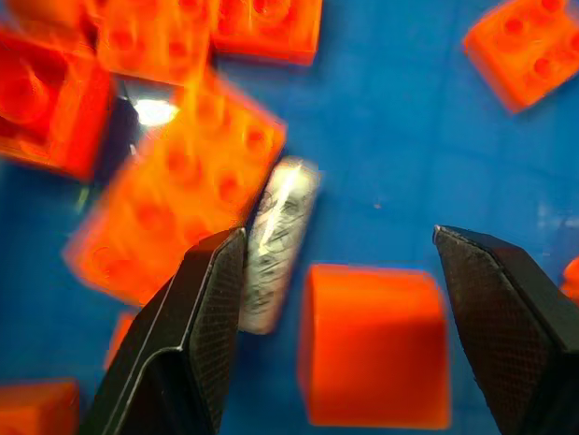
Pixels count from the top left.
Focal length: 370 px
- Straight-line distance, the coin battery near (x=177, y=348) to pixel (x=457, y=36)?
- Not visible.
- I'd like the distance from the camera to pixel (x=148, y=256).
- Approx. 0.093 meters.
